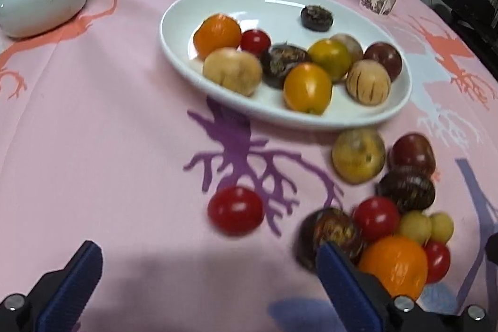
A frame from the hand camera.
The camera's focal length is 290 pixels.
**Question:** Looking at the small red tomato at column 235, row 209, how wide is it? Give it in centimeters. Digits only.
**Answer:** 3.1

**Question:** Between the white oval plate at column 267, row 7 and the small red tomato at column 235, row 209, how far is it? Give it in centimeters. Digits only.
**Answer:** 27.8

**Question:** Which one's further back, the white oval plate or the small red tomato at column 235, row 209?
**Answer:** white oval plate

